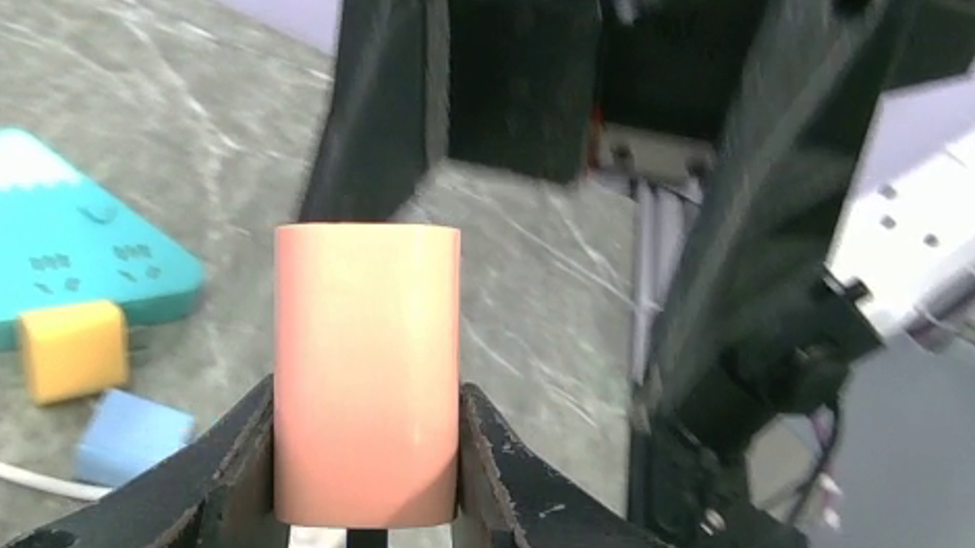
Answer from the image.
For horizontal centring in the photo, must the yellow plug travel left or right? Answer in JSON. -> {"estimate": "right"}
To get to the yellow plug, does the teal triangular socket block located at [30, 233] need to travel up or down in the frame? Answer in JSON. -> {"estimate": "down"}
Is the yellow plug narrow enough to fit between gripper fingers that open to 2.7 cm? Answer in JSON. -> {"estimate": false}
